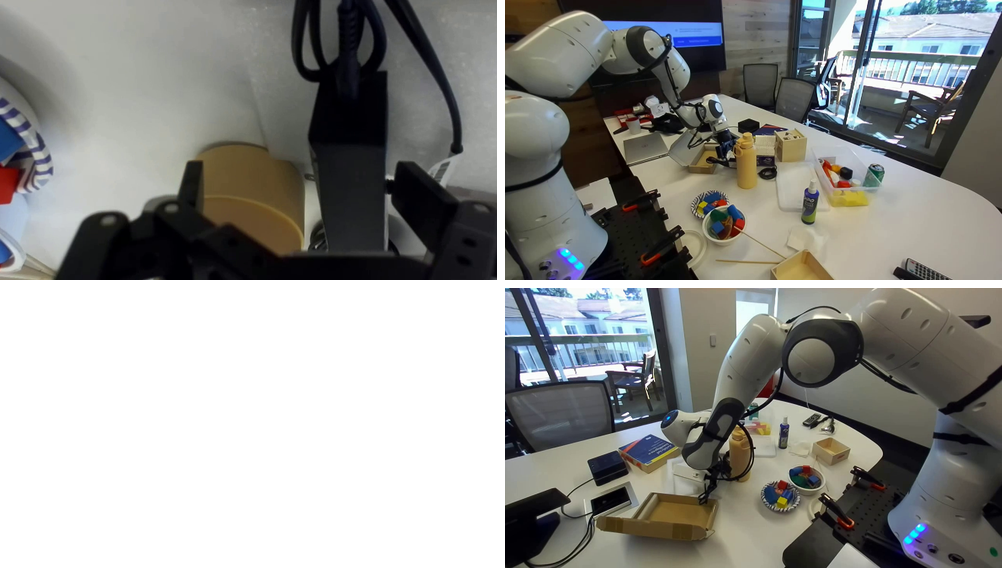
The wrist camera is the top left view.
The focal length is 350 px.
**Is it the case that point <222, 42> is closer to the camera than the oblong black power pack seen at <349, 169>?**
no

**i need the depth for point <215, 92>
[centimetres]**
21.1 cm

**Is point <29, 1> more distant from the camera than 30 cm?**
no

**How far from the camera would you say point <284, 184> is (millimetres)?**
220 mm

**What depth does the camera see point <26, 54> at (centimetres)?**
21.2 cm

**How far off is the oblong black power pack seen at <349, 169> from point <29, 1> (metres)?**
0.186 m

